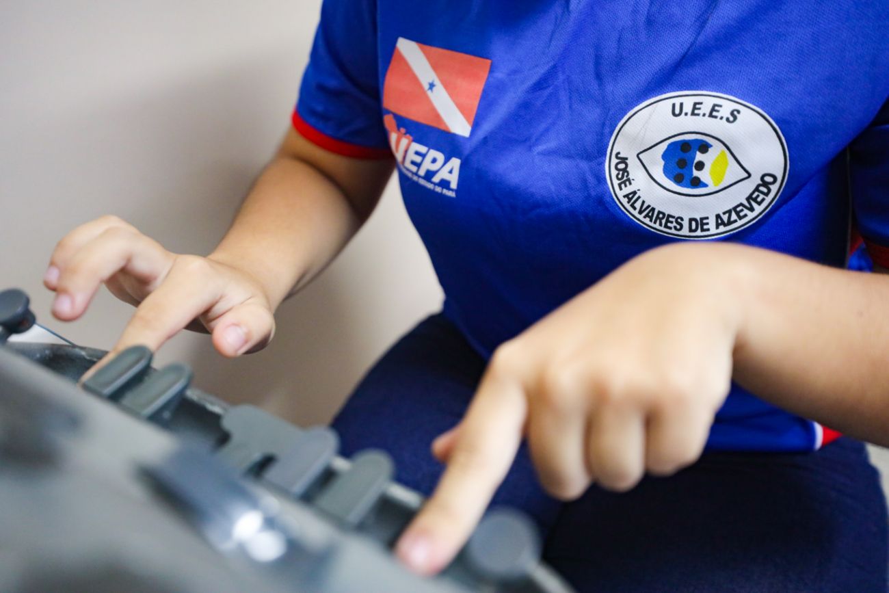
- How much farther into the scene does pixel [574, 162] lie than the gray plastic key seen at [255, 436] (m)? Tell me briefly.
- Roughly 0.128 meters farther from the camera.
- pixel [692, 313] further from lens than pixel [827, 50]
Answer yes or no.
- No.
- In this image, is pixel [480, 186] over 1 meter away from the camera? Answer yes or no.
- No.
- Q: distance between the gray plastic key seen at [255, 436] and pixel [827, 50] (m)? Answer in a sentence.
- The distance is about 0.276 meters.
